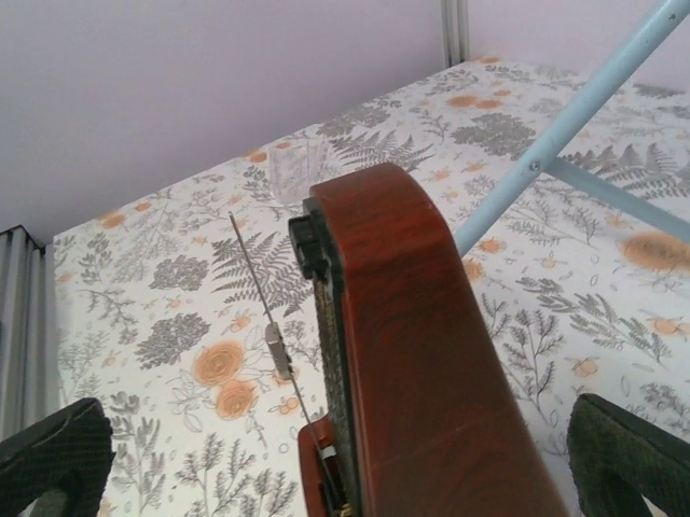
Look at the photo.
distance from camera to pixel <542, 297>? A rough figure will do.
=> 34 centimeters
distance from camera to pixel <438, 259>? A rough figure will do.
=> 10 centimeters
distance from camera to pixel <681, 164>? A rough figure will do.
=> 43 centimeters
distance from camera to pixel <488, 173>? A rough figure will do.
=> 48 centimeters
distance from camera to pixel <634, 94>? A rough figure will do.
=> 55 centimeters
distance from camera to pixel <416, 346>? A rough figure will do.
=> 11 centimeters
